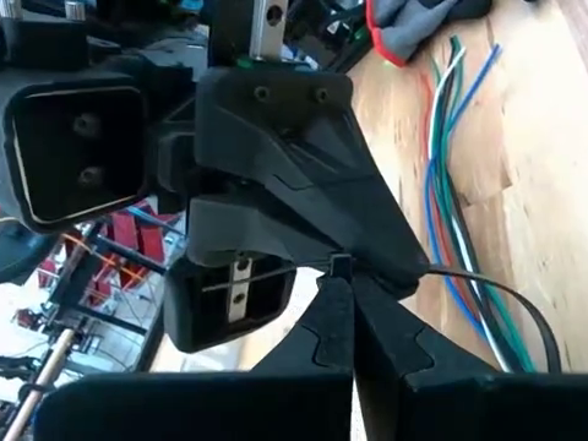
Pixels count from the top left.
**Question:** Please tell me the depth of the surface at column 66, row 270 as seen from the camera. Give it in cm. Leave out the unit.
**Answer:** 297.1

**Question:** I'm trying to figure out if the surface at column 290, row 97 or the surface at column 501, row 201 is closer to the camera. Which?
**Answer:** surface at column 290, row 97

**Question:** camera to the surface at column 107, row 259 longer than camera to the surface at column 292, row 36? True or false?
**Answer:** true

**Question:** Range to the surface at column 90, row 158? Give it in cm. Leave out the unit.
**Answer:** 13.9

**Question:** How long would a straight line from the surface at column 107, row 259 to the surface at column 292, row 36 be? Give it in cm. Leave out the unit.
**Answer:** 305.4

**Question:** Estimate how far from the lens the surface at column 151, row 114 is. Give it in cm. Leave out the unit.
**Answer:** 14.9

